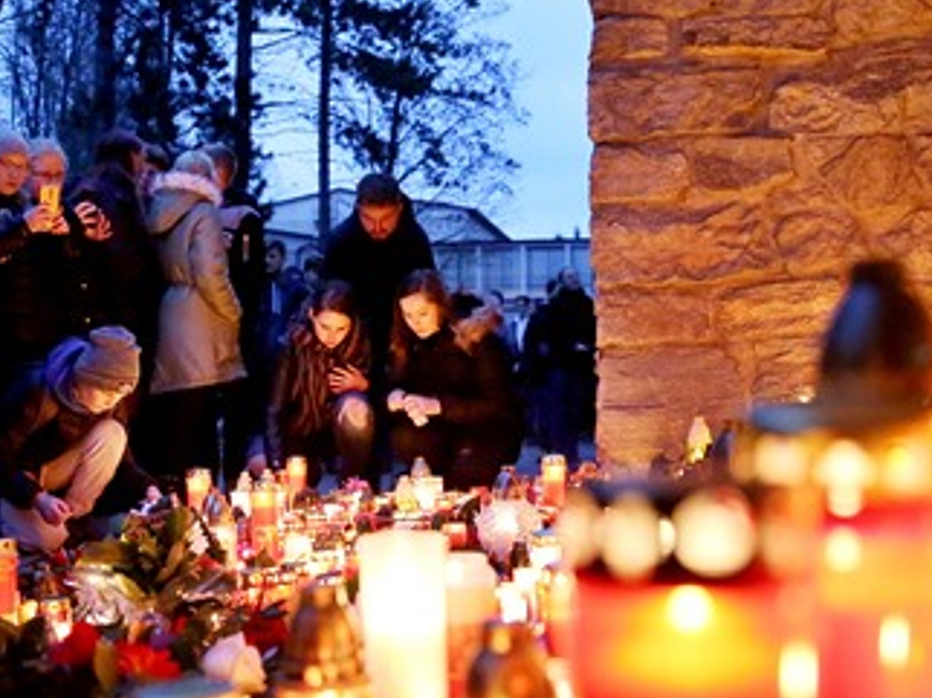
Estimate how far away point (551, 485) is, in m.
4.275
